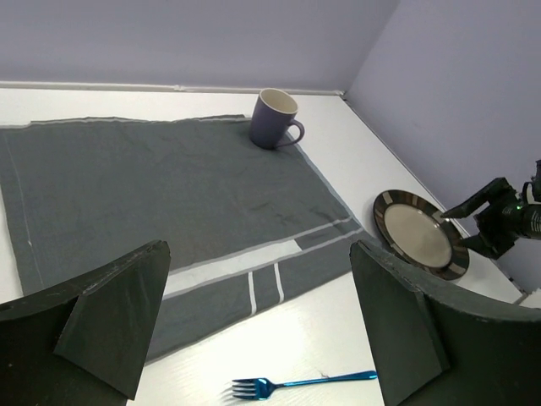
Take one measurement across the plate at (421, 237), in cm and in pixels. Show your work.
True size ≈ 21.8 cm
Edge pixels: (380, 194), (461, 275)
Size in pixels = √((461 - 380)² + (275 - 194)²) = 115 px
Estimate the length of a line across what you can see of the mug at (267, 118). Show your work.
True size ≈ 9.6 cm
Edge pixels: (250, 123), (296, 112)
Size in pixels = √((296 - 250)² + (123 - 112)²) = 47 px
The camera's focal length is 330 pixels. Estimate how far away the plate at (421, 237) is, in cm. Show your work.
Depth = focal length · true size / size in pixels = 330 · 21.8 / 115 = 62.6 cm
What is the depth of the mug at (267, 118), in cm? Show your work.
Depth = focal length · true size / size in pixels = 330 · 9.6 / 47 = 67.4 cm
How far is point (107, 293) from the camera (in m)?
0.10
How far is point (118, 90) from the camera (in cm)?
66.0
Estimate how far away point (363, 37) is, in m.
0.91
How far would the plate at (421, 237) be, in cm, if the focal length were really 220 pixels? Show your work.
Depth = focal length · true size / size in pixels = 220 · 21.8 / 115 = 41.7 cm
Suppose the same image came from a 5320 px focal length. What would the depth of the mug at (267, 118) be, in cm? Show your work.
Depth = focal length · true size / size in pixels = 5320 · 9.6 / 47 = 1086.6 cm
